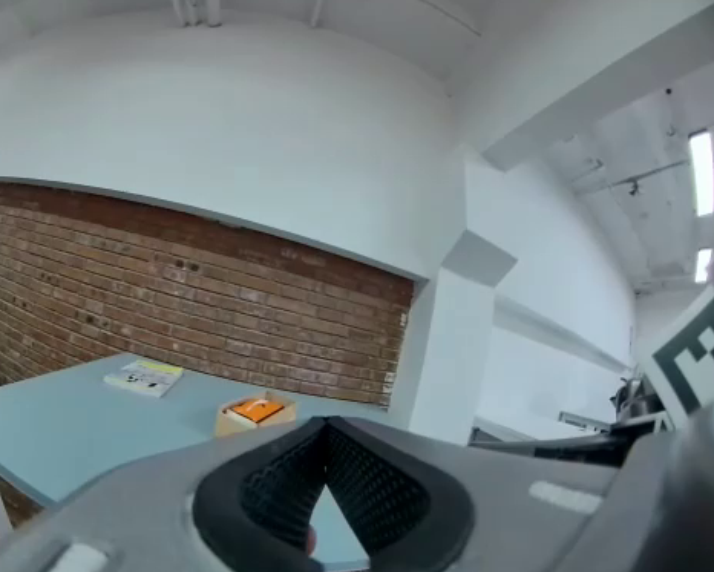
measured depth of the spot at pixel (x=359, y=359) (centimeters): 109.1
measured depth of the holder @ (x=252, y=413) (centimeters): 45.2
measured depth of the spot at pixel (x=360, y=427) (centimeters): 9.2
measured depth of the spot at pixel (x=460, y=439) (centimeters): 102.3
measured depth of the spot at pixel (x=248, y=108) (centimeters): 91.5
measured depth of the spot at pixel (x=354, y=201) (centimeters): 104.4
